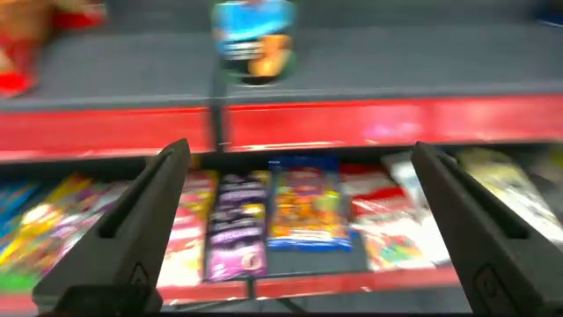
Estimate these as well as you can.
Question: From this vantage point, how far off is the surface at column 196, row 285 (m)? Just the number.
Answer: 0.542

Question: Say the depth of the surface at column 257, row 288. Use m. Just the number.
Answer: 0.549

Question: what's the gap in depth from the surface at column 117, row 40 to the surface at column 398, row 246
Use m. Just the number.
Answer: 0.252

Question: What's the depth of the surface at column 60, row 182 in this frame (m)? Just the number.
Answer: 0.709

